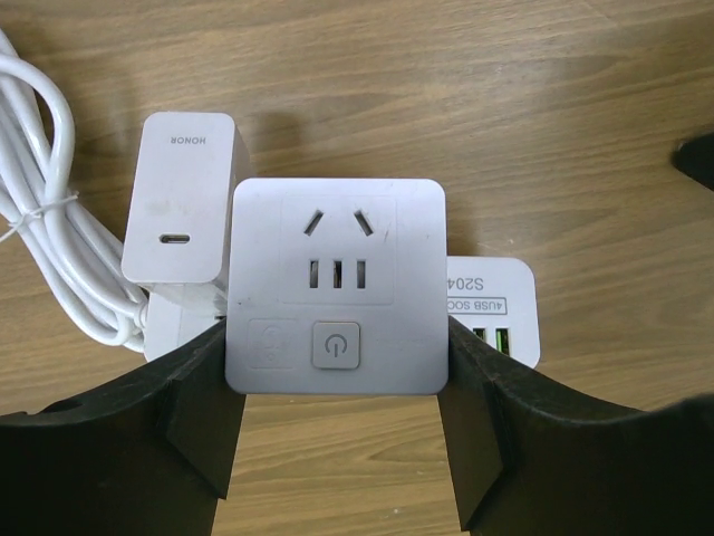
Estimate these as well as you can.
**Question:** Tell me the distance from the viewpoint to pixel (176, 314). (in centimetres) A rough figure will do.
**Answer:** 18

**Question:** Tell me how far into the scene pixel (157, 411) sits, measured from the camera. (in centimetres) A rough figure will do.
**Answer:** 8

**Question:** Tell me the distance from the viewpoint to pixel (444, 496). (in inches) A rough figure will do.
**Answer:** 11

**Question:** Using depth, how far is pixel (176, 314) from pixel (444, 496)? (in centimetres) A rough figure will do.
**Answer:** 22

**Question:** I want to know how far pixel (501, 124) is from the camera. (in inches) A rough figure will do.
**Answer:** 8

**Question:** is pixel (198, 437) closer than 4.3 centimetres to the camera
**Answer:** No

